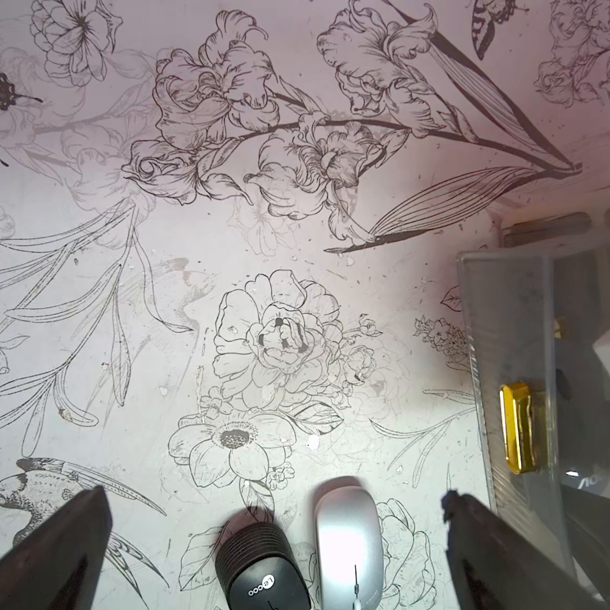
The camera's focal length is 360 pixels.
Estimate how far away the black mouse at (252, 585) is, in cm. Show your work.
Physical size ~ 5.6 cm
Edge pixels: (225, 596), (297, 569)
Apparent size = sqrt((297 - 225)**2 + (596 - 569)**2) = 77 px
Distance from the camera = focal length * physical size / apparent size = 360 * 5.6 / 77 = 26.2 cm
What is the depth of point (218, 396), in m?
0.276
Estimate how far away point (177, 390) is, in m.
0.268
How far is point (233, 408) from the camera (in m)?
0.279
